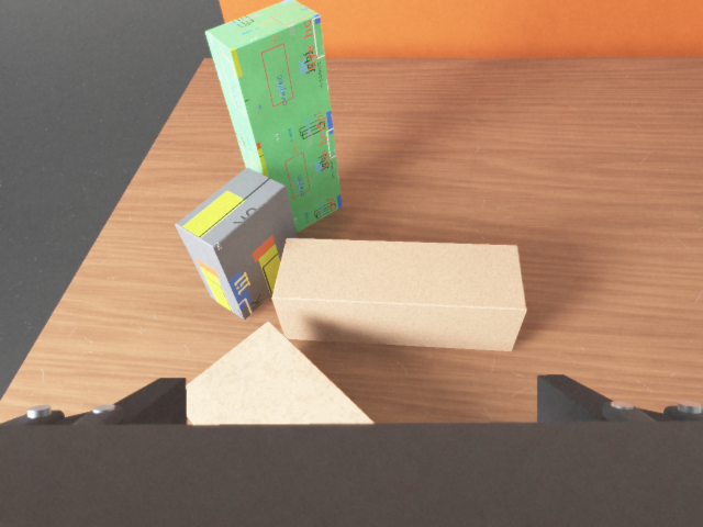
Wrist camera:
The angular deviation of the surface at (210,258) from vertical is 0 degrees.
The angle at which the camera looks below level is 51 degrees.
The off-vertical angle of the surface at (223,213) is 90 degrees.
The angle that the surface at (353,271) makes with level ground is 0 degrees.
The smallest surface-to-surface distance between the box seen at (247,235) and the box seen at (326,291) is 0.4 inches.
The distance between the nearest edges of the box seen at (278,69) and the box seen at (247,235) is 0.3 inches.
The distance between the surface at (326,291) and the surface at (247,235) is 2.8 inches.
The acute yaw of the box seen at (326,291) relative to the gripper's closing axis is 6 degrees.
